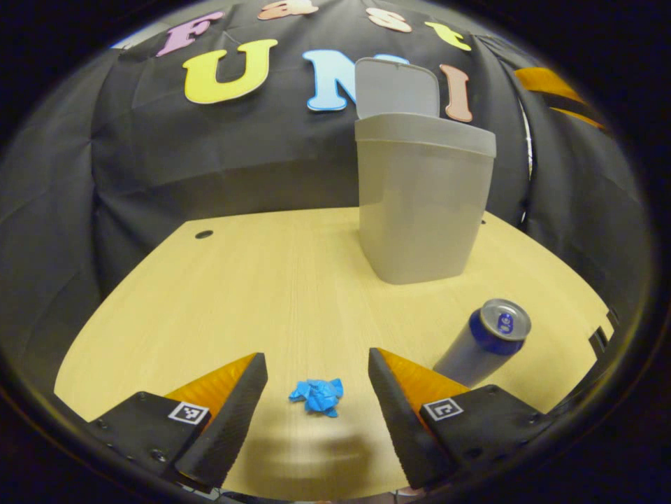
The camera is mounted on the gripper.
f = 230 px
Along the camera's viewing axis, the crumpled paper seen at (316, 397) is 17.4 cm out.
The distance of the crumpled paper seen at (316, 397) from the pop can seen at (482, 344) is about 16.1 cm.
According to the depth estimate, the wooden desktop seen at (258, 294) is 35.5 cm from the camera.
